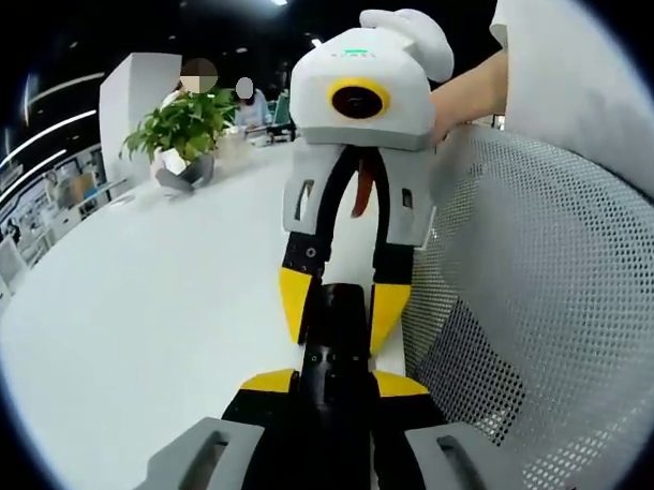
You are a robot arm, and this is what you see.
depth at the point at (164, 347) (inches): 5.1
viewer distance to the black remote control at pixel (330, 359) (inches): 4.3
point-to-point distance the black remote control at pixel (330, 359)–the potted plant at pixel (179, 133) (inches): 26.0
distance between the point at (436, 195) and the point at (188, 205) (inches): 17.8
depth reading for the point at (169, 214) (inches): 14.7
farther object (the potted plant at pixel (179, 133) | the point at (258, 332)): potted plant at pixel (179, 133)
